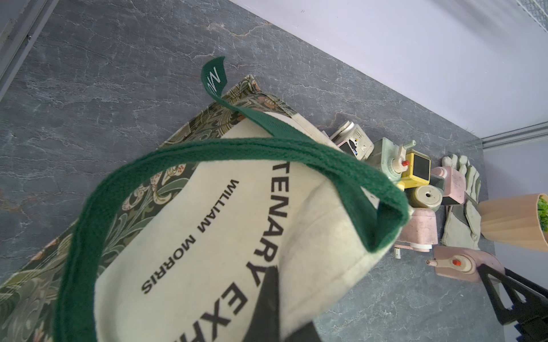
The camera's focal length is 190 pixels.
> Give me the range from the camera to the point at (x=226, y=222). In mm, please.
122
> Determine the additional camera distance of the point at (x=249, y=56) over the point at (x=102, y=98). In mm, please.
100
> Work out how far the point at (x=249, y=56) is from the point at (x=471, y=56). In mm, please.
486
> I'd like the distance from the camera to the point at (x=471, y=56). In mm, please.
422
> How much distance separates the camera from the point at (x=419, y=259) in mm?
450
